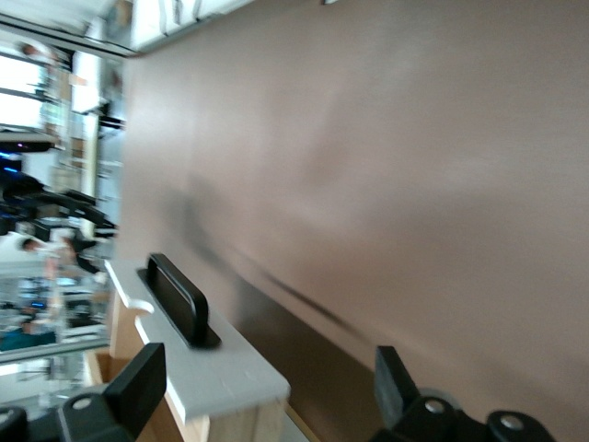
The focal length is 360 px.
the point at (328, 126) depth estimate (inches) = 15.4
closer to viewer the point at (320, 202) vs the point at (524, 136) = point at (524, 136)
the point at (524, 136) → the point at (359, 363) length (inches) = 9.6
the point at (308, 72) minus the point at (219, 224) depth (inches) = -8.2
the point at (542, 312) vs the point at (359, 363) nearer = point at (542, 312)
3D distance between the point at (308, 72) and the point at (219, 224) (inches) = 12.4
